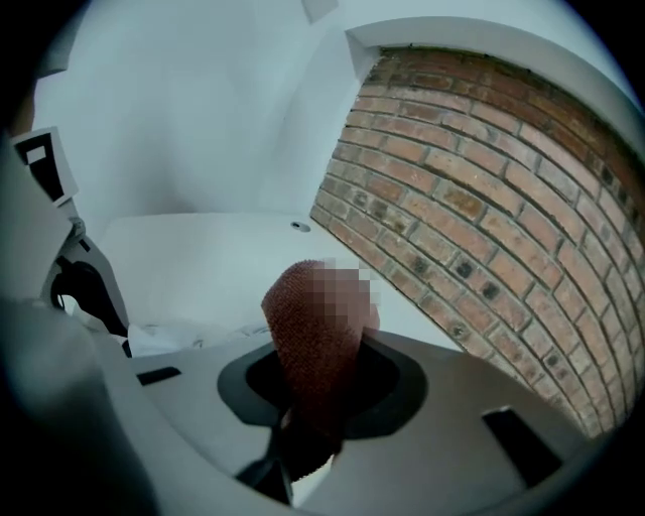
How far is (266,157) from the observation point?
15.45 inches

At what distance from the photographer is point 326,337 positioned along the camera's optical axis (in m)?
0.07

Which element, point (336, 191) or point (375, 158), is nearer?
point (375, 158)

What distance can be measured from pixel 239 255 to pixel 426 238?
0.42 m

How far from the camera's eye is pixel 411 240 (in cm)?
35.2

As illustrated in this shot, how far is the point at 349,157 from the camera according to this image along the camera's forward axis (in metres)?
0.45

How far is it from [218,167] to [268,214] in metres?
0.21

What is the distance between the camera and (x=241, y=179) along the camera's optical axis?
38.8cm

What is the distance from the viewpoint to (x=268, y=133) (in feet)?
1.16

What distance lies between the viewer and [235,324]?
0.594 feet

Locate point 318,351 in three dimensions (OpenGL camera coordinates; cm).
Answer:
(-0.3, -4.9, -6.8)

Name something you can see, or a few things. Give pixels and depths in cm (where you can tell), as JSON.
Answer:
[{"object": "cloth", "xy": [312, 343], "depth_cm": 6.8}, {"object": "brick wall", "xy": [484, 203]}]

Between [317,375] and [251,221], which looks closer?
[317,375]

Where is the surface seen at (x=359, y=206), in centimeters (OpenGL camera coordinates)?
(10.4, 13.9, -44.4)

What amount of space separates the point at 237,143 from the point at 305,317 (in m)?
0.47

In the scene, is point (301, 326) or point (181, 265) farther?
point (181, 265)

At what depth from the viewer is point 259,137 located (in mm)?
347

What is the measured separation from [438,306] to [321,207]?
1.571ft
